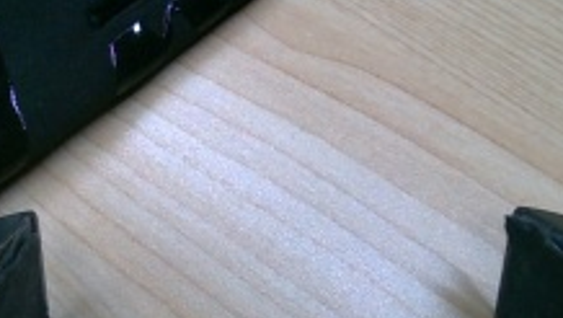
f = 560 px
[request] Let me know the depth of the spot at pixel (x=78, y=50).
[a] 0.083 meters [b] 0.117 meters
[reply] [b] 0.117 meters
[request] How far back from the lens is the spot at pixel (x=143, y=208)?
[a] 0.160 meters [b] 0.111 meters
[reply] [b] 0.111 meters
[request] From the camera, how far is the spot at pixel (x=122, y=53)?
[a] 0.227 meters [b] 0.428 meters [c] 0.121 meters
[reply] [c] 0.121 meters
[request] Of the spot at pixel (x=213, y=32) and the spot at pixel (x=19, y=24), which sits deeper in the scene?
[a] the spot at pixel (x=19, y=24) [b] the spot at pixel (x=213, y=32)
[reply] [b] the spot at pixel (x=213, y=32)
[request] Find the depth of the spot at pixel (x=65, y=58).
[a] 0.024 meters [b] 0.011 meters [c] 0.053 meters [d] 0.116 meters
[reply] [d] 0.116 meters
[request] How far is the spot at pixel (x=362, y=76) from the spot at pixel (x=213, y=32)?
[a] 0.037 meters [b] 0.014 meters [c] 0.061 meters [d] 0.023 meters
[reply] [a] 0.037 meters
